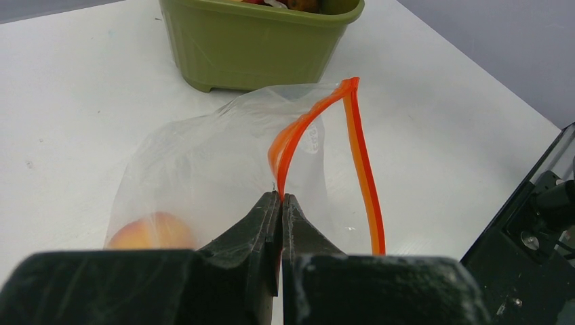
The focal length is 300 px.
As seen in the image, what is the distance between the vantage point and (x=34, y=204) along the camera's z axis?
332mm

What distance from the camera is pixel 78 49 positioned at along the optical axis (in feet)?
1.498

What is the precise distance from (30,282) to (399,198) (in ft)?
1.496

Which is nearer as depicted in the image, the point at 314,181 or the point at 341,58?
the point at 314,181

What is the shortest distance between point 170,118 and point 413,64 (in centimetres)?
50.5

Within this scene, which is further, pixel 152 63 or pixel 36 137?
pixel 152 63

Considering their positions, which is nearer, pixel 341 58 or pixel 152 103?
pixel 152 103

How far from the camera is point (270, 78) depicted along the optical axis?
0.439 meters

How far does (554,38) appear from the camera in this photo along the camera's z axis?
59.7cm

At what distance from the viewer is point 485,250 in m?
0.429

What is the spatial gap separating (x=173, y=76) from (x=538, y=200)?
0.629 metres

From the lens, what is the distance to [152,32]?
51.0 centimetres

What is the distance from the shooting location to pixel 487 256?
1.395ft

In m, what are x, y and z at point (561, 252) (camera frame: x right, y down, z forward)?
(0.422, 0.136, 0.455)

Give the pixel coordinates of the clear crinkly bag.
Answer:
[197,163]

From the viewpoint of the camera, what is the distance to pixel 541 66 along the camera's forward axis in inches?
24.87

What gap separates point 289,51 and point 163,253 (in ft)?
1.298

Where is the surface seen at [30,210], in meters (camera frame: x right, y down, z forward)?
(-0.294, 0.051, 0.328)
